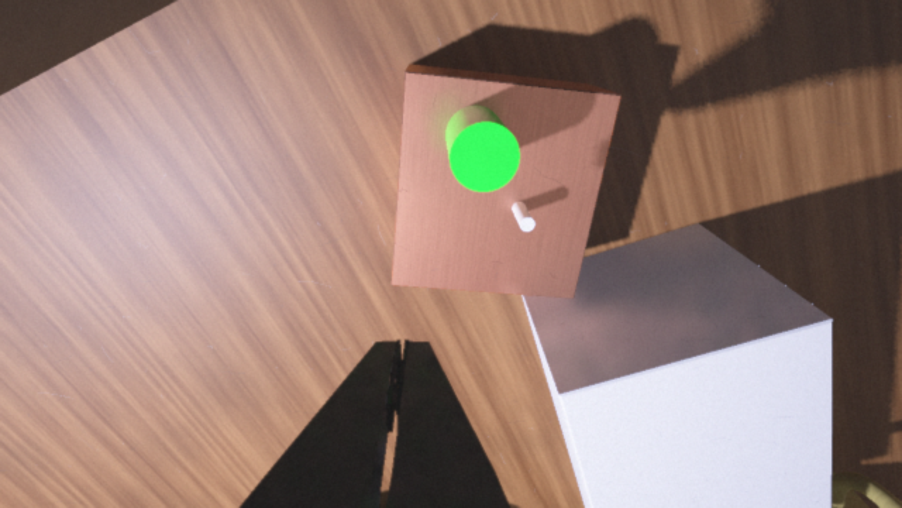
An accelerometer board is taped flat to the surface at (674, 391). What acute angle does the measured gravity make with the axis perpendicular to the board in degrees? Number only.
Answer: 0
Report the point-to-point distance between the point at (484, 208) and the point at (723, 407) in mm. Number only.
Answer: 118
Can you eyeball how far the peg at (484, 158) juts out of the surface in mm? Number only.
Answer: 38
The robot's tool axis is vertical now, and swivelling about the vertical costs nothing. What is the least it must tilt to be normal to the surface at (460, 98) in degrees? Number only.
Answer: 0
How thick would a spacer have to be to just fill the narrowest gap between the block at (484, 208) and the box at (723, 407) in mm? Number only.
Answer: 5
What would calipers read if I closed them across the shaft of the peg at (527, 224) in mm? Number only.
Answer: 6
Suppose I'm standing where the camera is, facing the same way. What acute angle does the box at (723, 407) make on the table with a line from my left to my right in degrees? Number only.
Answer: 72
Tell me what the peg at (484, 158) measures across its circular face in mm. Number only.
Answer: 22
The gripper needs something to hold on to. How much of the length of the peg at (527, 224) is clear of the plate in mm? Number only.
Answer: 19
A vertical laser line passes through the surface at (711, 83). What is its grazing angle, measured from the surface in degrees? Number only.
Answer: 90
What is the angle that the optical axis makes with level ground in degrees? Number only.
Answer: 66
